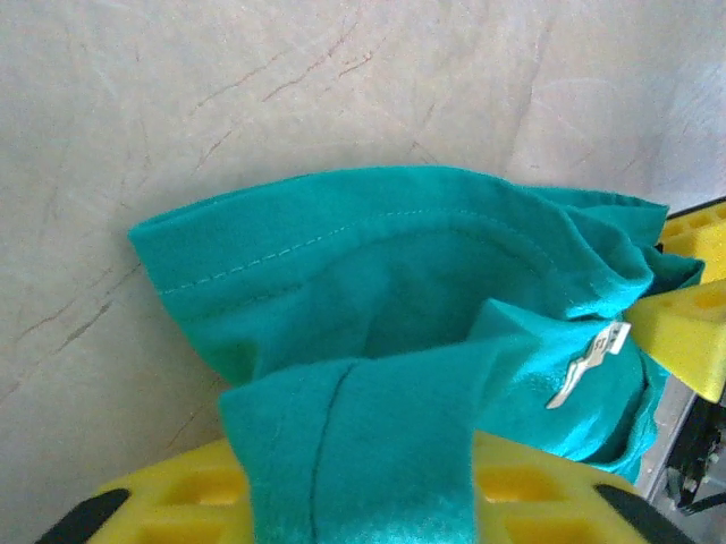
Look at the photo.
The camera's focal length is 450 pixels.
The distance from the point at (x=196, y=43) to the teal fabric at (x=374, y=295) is 6 cm.
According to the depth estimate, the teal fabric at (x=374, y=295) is 9 cm from the camera.
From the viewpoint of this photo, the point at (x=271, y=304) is 8 cm away.
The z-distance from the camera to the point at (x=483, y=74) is 12 cm.
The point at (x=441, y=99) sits 11 cm from the camera.
